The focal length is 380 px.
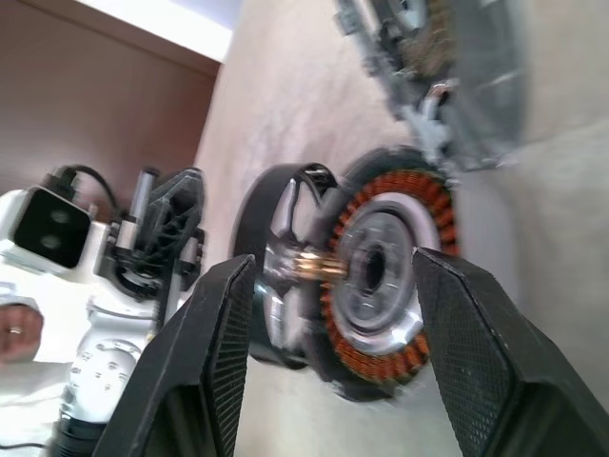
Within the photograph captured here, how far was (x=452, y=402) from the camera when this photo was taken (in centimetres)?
7.9

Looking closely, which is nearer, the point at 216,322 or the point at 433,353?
the point at 216,322

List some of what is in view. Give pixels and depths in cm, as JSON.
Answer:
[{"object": "silver metal motor housing", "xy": [381, 276], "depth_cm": 14.3}]

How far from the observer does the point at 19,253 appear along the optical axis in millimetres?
201

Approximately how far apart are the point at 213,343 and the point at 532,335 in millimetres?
54

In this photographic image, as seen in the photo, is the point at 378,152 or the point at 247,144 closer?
the point at 378,152

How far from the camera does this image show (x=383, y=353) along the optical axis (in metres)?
0.132

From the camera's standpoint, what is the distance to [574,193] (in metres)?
0.110

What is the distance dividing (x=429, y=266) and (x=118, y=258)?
192mm

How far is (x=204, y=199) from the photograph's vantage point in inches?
7.81

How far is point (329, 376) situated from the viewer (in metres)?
0.149

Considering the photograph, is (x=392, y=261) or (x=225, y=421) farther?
(x=392, y=261)

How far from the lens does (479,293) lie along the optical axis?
0.232 feet

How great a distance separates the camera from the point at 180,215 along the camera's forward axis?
0.198m

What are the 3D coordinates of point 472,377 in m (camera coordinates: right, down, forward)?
(0.032, 0.028, 0.069)

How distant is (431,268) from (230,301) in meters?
0.049

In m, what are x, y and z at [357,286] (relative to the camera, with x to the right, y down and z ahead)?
(0.023, 0.023, 0.151)

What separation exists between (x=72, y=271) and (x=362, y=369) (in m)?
0.180
